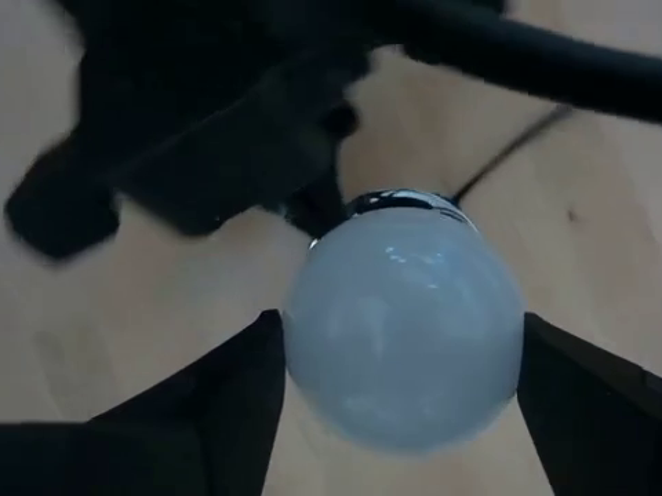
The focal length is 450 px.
Straight-line range from the fingertips to the lightbulb at 403,327: 1.3 centimeters.
